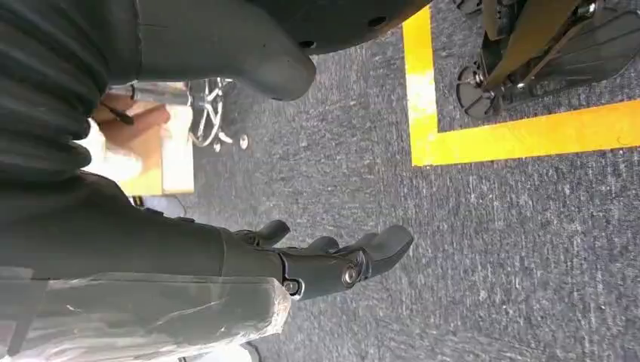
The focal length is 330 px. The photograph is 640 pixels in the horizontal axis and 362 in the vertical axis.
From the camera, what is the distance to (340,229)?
0.894 meters

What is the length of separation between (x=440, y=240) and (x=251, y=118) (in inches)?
32.41

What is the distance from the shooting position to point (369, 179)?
81.1 cm

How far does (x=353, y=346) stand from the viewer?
0.872 meters

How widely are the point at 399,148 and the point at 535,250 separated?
32.9 cm

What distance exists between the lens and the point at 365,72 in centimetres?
81.2

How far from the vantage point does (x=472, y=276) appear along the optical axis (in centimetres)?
62.6

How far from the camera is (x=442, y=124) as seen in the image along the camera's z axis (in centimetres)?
66.2

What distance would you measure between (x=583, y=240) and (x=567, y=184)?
0.290ft

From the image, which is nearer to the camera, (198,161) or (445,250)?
(445,250)

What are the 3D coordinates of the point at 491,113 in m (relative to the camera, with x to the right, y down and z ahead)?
(0.310, -0.126, 0.587)

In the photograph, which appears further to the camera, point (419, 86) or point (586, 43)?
point (419, 86)

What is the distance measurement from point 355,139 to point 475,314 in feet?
1.557

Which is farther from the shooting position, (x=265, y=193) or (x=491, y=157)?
(x=265, y=193)

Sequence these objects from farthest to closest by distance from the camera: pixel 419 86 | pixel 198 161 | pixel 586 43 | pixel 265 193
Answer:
pixel 198 161 > pixel 265 193 > pixel 419 86 > pixel 586 43

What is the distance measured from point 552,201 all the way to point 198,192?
1453 mm

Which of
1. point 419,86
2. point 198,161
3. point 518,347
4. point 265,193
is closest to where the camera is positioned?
point 518,347

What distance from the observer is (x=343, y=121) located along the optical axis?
87.2 centimetres

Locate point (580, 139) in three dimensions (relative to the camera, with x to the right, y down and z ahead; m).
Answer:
(0.400, -0.068, 0.495)

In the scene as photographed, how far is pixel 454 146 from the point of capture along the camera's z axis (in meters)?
0.644

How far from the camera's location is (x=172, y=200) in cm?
186.7

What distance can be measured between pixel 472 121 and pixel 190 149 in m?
1.396

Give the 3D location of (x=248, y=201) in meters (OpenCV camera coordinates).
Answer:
(-0.274, 0.071, 1.256)
